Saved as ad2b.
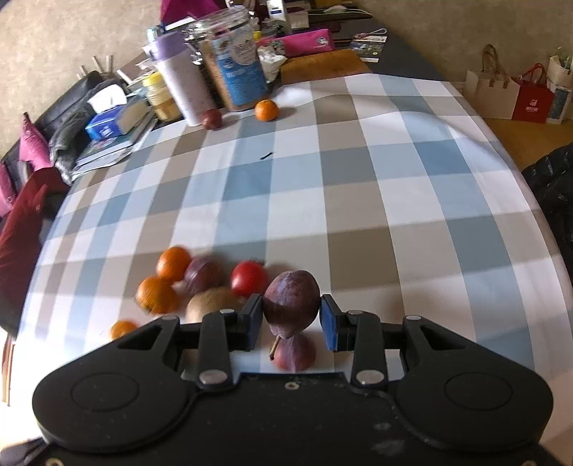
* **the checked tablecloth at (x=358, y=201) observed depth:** 0.284m.
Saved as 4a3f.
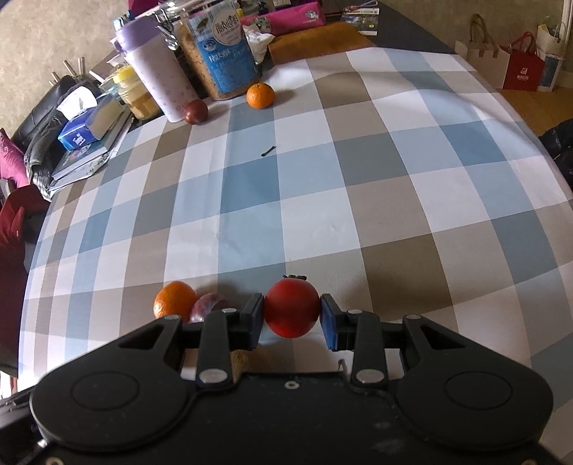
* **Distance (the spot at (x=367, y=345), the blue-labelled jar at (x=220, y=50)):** 0.379m.
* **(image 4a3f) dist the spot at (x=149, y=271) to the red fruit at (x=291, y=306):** 0.197m.
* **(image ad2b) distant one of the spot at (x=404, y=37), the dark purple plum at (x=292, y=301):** The spot at (x=404, y=37).
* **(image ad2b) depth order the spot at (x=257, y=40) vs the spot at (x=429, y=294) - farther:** The spot at (x=257, y=40).
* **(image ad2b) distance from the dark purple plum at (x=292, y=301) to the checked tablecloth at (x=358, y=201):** 0.183m.
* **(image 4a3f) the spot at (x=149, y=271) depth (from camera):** 0.255m.
